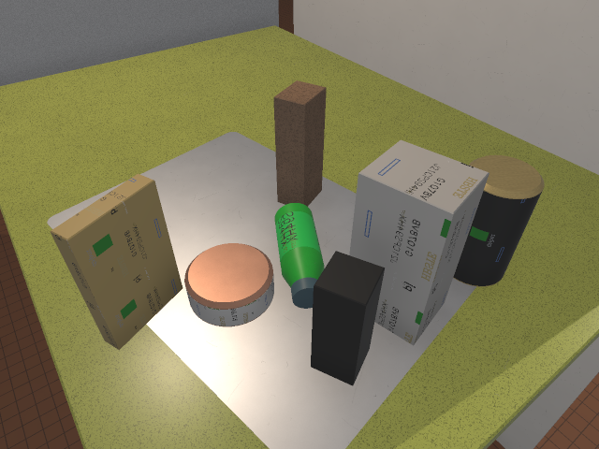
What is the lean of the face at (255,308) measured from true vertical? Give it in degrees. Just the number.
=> 0
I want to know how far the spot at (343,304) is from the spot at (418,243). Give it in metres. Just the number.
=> 0.08
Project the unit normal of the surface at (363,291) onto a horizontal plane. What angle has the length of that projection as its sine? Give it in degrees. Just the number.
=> 0
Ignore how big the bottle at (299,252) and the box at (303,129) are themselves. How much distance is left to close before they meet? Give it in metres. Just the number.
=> 0.04
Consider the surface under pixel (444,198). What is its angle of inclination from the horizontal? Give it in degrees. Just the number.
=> 0
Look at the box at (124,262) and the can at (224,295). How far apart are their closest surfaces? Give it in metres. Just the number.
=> 0.01
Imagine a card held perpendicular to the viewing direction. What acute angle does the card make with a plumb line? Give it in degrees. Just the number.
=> 41
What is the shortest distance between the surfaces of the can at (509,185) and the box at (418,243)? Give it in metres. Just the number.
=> 0.03
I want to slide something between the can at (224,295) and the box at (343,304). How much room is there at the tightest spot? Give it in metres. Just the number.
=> 0.06
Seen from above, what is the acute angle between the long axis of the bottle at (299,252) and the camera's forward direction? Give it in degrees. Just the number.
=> 7
